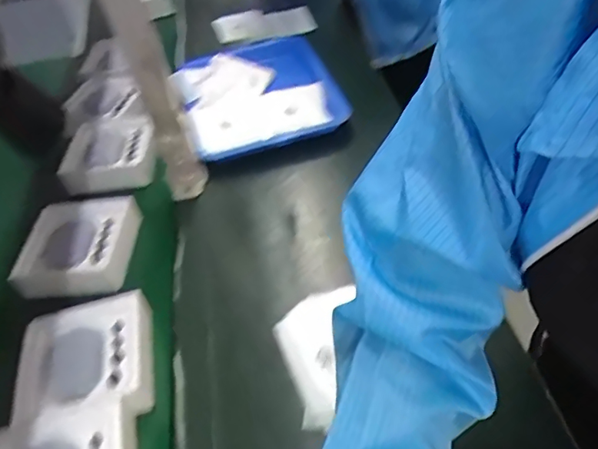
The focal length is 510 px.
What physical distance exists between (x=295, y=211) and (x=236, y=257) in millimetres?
113

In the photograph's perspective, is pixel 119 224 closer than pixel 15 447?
No

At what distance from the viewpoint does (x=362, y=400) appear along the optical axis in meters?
0.335

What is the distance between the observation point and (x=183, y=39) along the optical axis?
48.03 inches

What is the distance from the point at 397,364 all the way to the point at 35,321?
17.94 inches

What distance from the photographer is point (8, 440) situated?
0.509m

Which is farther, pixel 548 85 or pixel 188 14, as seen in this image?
pixel 188 14

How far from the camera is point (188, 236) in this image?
0.708m

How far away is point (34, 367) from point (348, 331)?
1.371 feet

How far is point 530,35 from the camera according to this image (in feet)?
0.689

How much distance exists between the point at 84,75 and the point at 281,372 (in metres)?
0.755

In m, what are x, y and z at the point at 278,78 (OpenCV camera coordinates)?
(-0.039, -0.280, 0.976)

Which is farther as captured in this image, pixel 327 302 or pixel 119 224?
pixel 119 224

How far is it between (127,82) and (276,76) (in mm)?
287

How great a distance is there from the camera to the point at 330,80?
925mm

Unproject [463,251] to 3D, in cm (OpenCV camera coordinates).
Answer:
(9.6, 1.5, 29.6)

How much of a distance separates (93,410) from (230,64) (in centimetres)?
68.8

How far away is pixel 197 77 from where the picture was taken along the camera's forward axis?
3.176 feet

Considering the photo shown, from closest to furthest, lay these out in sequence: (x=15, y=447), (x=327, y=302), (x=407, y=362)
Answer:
(x=407, y=362)
(x=15, y=447)
(x=327, y=302)

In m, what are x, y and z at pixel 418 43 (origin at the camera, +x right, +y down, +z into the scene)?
(0.256, -0.387, 1.090)

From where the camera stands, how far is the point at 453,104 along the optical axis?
274 millimetres

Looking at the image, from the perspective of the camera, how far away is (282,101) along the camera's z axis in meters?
0.906

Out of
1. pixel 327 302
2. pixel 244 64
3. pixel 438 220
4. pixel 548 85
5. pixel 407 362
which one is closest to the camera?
pixel 548 85
